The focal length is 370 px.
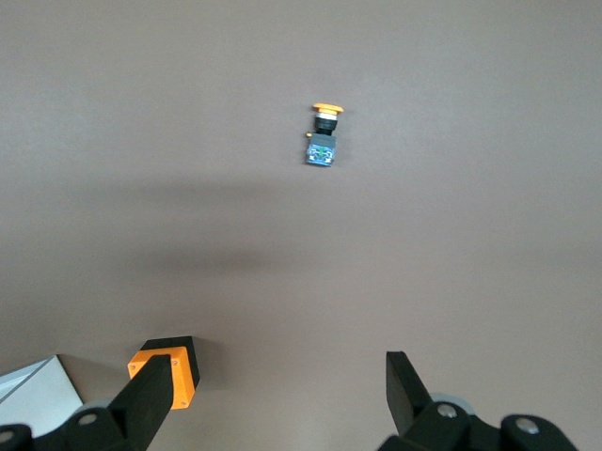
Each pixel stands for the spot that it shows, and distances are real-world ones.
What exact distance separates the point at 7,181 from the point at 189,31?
32.9 cm

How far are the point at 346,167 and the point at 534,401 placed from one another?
0.483 metres

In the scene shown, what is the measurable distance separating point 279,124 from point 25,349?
518 millimetres

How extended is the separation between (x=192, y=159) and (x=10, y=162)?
0.251 metres

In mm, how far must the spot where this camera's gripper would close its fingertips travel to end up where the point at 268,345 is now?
412

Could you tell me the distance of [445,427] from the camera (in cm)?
9.7

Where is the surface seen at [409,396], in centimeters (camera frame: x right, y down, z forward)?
(3.4, 5.4, 11.5)

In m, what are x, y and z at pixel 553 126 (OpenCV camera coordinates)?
(0.340, -0.137, 0.490)

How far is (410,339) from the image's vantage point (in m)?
0.554

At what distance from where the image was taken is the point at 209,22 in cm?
46.2

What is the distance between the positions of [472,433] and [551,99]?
0.531 m

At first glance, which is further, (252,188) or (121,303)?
(121,303)

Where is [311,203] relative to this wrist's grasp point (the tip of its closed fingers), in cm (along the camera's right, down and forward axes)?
(2.3, -9.3, 34.8)

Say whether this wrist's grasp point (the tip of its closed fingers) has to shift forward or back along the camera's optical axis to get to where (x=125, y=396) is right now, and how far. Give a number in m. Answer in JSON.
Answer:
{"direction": "back", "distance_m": 0.047}

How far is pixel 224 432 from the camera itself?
1.929ft

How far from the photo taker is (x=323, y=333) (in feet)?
1.811

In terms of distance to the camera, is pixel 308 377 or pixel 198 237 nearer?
pixel 198 237

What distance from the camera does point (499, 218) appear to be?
51.6 centimetres

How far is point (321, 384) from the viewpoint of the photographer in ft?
1.871

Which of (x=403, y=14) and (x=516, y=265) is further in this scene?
(x=516, y=265)

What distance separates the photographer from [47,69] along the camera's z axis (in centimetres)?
47.4

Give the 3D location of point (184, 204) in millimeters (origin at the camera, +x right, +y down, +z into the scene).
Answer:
(-166, -32, 511)

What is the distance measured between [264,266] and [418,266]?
0.733 ft

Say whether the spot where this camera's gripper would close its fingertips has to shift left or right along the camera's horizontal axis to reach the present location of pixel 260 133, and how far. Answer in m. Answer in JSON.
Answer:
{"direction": "left", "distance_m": 0.048}

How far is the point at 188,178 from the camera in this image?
0.503 metres
